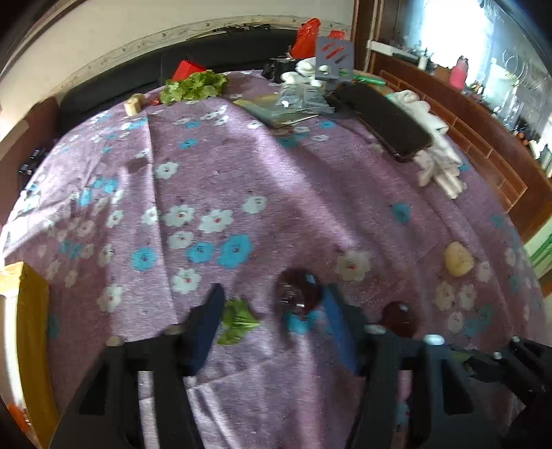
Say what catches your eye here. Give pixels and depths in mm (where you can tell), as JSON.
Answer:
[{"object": "green leaf", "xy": [236, 319], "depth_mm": 119}, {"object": "dark red plum", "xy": [297, 294], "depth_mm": 116}, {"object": "yellow box", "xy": [33, 311]}]

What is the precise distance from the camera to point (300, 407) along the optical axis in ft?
0.291

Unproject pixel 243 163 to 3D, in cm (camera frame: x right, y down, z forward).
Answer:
(-3.1, -6.7, 19.7)

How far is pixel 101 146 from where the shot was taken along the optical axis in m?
0.243

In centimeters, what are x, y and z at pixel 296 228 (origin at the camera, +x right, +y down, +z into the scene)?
(1.6, -0.3, 15.8)

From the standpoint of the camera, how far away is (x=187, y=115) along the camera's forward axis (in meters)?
0.275

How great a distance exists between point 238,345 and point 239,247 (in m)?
0.067

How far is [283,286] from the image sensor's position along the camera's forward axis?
0.397ft

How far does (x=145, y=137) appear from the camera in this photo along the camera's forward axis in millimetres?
238

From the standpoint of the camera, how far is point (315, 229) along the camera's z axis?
6.15 inches

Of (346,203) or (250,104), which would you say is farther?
(250,104)

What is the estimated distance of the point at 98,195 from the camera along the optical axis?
176mm

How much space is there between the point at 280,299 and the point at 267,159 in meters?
0.133

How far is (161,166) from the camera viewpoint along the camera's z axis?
19.6 centimetres

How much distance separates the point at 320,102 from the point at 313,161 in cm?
10.8

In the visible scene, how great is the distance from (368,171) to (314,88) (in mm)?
142

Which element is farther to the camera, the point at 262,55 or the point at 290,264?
the point at 262,55

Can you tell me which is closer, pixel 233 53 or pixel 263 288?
pixel 263 288
